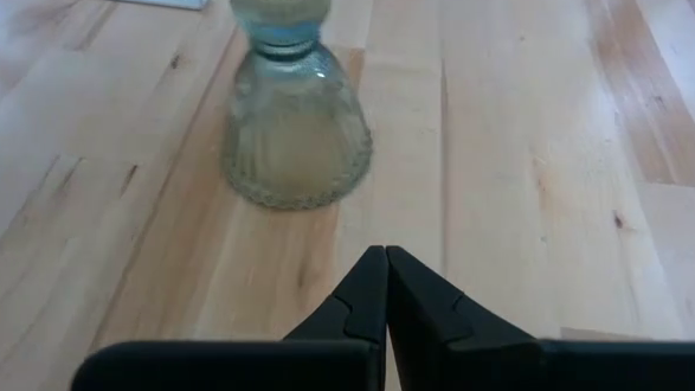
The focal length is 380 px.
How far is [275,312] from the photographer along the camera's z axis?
14.6 cm

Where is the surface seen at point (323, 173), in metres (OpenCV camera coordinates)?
(-0.011, -0.010, 0.181)

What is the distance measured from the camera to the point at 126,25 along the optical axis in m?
0.24

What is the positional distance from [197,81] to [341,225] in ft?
0.40

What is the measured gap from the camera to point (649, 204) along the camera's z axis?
178mm

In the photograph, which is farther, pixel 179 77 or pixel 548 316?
pixel 179 77

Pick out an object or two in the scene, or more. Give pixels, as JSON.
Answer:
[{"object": "bell-shaped holder", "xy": [293, 123]}]

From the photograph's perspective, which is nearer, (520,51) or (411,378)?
(411,378)

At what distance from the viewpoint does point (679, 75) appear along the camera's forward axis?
0.757 feet

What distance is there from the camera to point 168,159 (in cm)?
18.5

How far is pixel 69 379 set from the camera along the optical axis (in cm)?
13.1

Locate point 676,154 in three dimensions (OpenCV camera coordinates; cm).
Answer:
(17.1, -2.1, 19.5)

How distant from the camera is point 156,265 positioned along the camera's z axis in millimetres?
155

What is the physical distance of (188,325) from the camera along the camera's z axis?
5.61 inches

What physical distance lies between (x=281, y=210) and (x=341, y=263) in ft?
0.12

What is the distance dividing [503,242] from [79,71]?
24.2 cm

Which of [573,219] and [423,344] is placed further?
[573,219]

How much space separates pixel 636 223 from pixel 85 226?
0.801 feet
